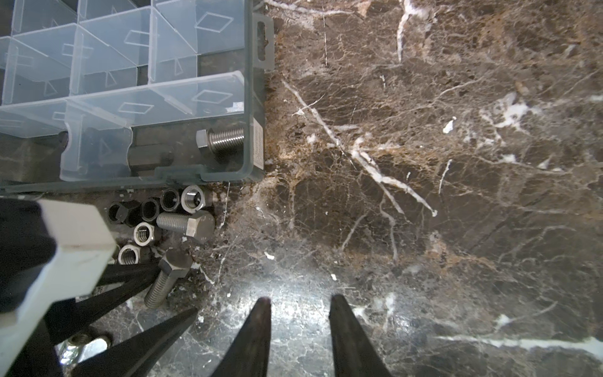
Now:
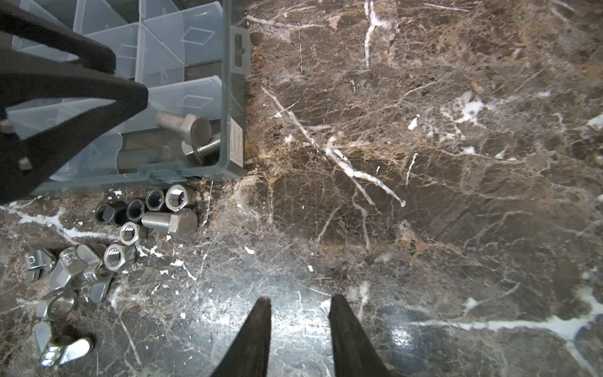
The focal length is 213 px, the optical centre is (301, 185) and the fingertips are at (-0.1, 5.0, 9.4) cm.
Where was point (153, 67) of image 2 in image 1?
[165, 56]
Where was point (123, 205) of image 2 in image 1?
[136, 204]
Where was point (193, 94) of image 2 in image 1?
[211, 89]
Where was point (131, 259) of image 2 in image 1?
[146, 260]
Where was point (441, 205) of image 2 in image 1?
[476, 216]
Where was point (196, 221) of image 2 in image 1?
[213, 223]
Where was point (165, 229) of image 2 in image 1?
[182, 231]
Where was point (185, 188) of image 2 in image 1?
[202, 189]
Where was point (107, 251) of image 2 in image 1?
[121, 251]
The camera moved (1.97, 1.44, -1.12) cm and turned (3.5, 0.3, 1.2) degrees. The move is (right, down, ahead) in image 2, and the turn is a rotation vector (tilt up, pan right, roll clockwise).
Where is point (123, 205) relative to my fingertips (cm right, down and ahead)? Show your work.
In image 1: (136, 204)
Lens distortion: small
Without the rotation = (136, 204) rotated by (-3.5, -0.3, -1.2) degrees = (133, 221)
Shift in y = 221 − 205 = 16 px
Pixels from centre = 221 − 185 = 36 px
Depth = (focal length × move down − pixels from centre × move ahead) ÷ shift = (213 × 1.44 − 36 × (-1.12)) ÷ 16 = (306.72 − (-40.32)) ÷ 16 = 347.04 ÷ 16 = 21.7 cm
Right of the camera ≈ -18.2 cm
Down from the camera ≈ 1.9 cm
From the fingertips = (right, down, depth) − fingertips = (-18.2, 1.9, 21.7) − (-0.1, 5.0, 9.4) = (-18.1, -3.1, 12.3) cm
Would closing now pinch that exact spot? no
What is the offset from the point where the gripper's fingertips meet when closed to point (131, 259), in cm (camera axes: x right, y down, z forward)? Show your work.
In image 1: (146, 260)
Lens distortion: small
Without the rotation = (146, 260) rotated by (-3.5, -0.3, -1.2) degrees = (142, 279)
Shift in y = 279 − 259 = 20 px
Pixels from centre = 279 − 185 = 94 px
Depth = (focal length × move down − pixels from centre × move ahead) ÷ shift = (213 × 1.44 − 94 × (-1.12)) ÷ 20 = (306.72 − (-105.28)) ÷ 20 = 412 ÷ 20 = 20.6 cm
Right of the camera ≈ -16.5 cm
Down from the camera ≈ 6.7 cm
From the fingertips = (right, down, depth) − fingertips = (-16.5, 6.7, 20.6) − (-0.1, 5.0, 9.4) = (-16.4, 1.7, 11.2) cm
Would closing now pinch that exact spot? no
